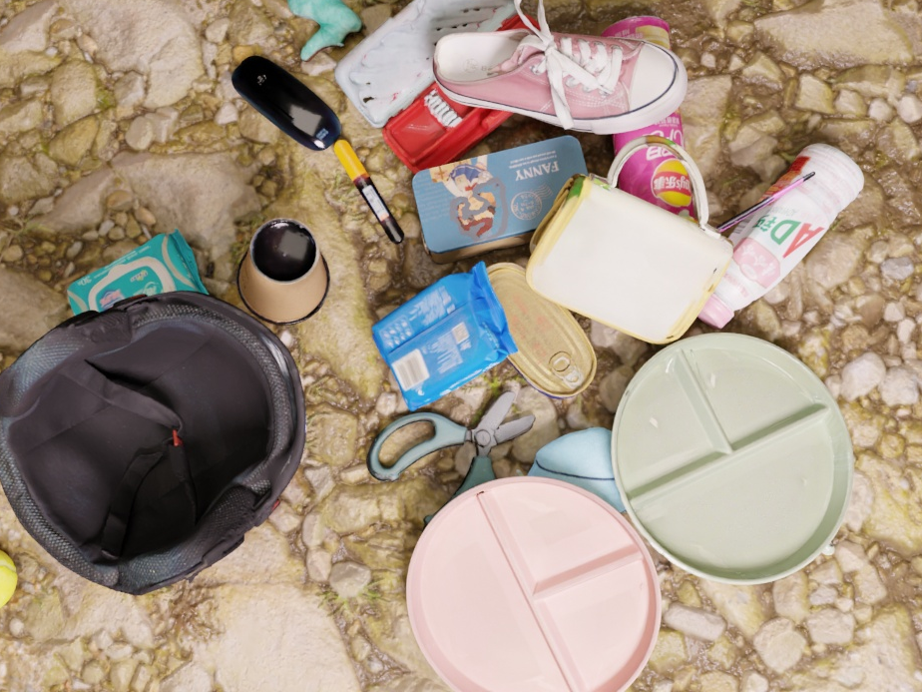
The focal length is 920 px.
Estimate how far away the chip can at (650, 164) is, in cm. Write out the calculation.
Edges: (635, 16), (664, 209)
True span across the line of sight ≈ 19.1 cm
Span in the image = √((664 - 635)² + (209 - 16)²) = 195 px
Depth = focal length × true span / span in the image = 920 × 19.1 / 195 = 90.1 cm
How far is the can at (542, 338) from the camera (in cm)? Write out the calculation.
Edges: (487, 267), (589, 385)
True span across the line of sight ≈ 15.1 cm
Span in the image = √((589 - 487)² + (385 - 267)²) = 156 px
Depth = focal length × true span / span in the image = 920 × 15.1 / 156 = 89.1 cm
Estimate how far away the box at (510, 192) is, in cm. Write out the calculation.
Edges: (418, 214), (587, 172)
True span across the line of sight ≈ 17.1 cm
Span in the image = √((587 - 418)² + (214 - 172)²) = 174 px
Depth = focal length × true span / span in the image = 920 × 17.1 / 174 = 90.4 cm
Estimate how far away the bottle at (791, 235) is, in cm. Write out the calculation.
Edges: (845, 154), (704, 320)
True span across the line of sight ≈ 20.9 cm
Span in the image = √((845 - 704)² + (320 - 154)²) = 218 px
Depth = focal length × true span / span in the image = 920 × 20.9 / 218 = 88.2 cm
